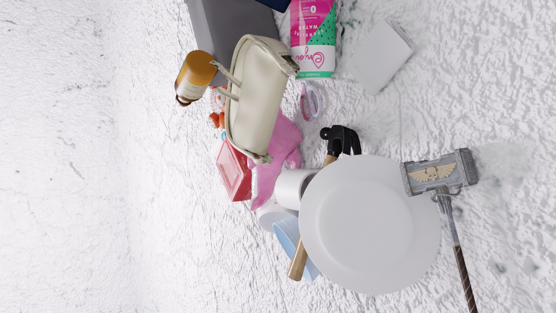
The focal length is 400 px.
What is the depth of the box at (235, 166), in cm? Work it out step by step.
Edge pixels: (225, 138), (249, 199)
Physical span ≈ 18.1 cm
Span in the image = √((249 − 225)² + (199 − 138)²) = 66 px
Depth = focal length × physical span / span in the image = 400 × 18.1 / 66 = 109.7 cm
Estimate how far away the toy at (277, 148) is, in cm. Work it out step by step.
Edge pixels: (299, 130), (249, 207)
Physical span ≈ 21.7 cm
Span in the image = √((299 − 249)² + (207 − 130)²) = 92 px
Depth = focal length × physical span / span in the image = 400 × 21.7 / 92 = 94.3 cm
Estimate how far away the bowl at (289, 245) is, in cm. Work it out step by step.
Edge pixels: (283, 218), (310, 282)
Physical span ≈ 15.0 cm
Span in the image = √((310 − 283)² + (282 − 218)²) = 69 px
Depth = focal length × physical span / span in the image = 400 × 15.0 / 69 = 87.0 cm
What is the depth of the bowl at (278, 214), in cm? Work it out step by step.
Edge pixels: (266, 231), (294, 210)
Physical span ≈ 8.4 cm
Span in the image = √((294 − 266)² + (231 − 210)²) = 35 px
Depth = focal length × physical span / span in the image = 400 × 8.4 / 35 = 96.0 cm
